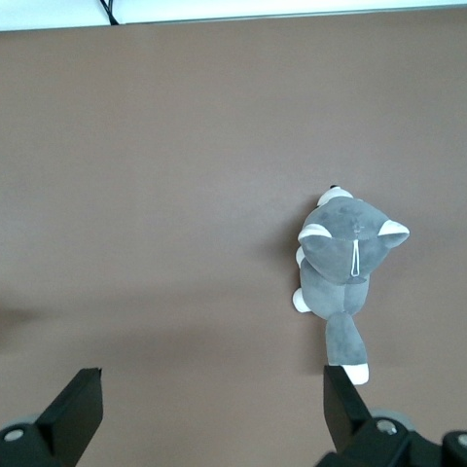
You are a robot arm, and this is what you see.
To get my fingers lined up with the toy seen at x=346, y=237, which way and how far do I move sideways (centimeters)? right: 15.0 centimetres
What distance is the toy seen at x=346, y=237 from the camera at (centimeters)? 47.0 centimetres
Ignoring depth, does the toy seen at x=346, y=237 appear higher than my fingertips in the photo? yes
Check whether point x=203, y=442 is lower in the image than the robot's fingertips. yes
